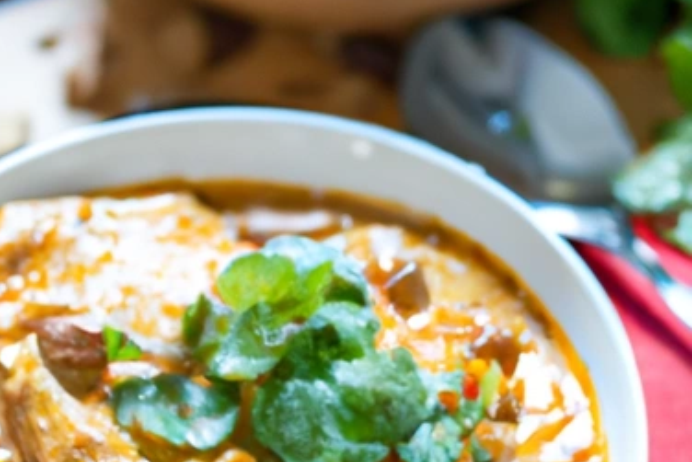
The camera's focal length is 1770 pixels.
depth from camera for the fresh herb garnish at (x=304, y=372)
Use millimetres.
335 millimeters
What depth does the camera see the surface at (x=8, y=313) at (millimetres)?
369 millimeters
Tell me the distance between the camera and the surface at (x=415, y=275). Use millimetres.
383 millimeters
How far is the surface at (x=415, y=275) away from the fresh herb garnish at (x=304, y=372) (millimetres)?
59 millimeters
distance from camera to the surface at (x=124, y=254) (millimetres)?
380 millimeters
Tell me the distance from the viewpoint to the surface at (x=516, y=335). Use millimetres.
378 millimeters
